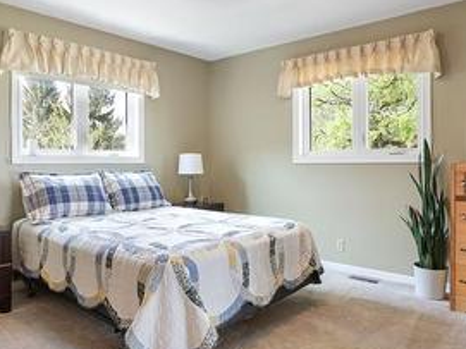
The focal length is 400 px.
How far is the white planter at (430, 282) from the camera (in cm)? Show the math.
Edges: (430, 268), (430, 300)
True size ≈ 25.4 cm
Size in pixels = 300 - 268 = 32 px
Depth = focal length * true size / size in pixels = 400 * 25.4 / 32 = 317.5 cm
